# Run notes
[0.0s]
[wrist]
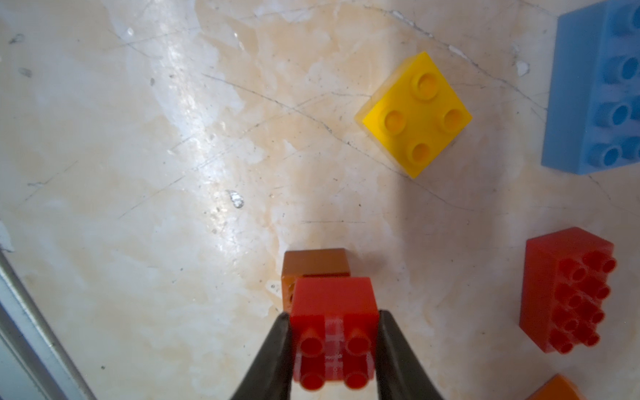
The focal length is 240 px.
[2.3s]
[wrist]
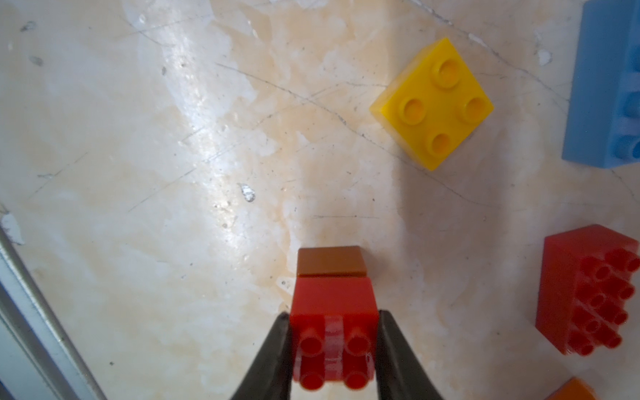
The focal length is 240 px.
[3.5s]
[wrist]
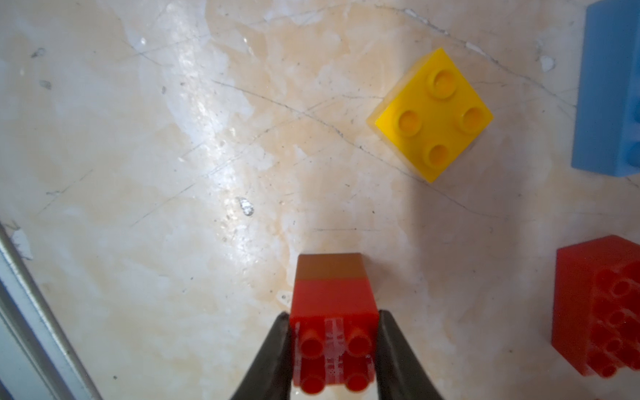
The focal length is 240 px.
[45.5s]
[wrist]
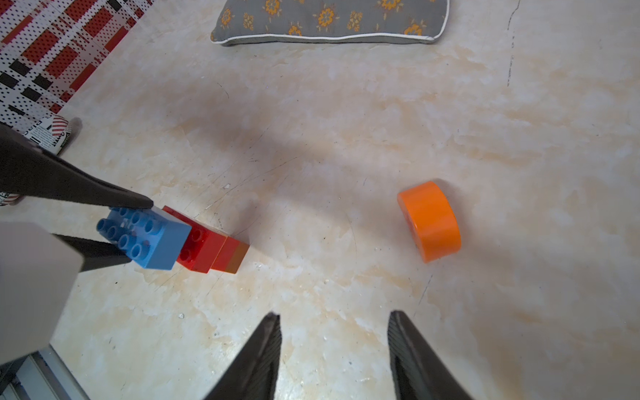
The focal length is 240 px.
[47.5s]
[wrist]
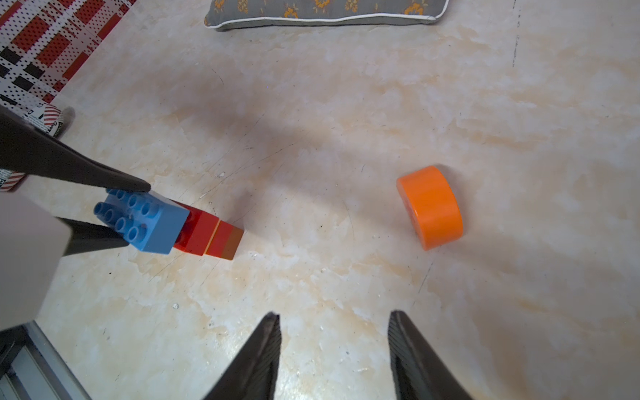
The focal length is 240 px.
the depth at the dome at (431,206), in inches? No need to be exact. 7
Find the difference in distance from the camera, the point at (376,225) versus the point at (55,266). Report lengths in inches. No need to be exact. 6
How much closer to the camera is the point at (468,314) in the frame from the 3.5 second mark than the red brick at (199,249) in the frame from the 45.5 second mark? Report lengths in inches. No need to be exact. 3
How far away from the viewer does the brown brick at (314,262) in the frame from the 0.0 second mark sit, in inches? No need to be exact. 5
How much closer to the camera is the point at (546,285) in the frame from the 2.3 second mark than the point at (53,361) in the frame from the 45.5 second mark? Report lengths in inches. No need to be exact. 6
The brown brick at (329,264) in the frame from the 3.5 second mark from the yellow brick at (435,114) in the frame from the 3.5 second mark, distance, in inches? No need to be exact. 3
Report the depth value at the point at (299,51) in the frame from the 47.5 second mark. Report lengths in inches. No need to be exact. 14
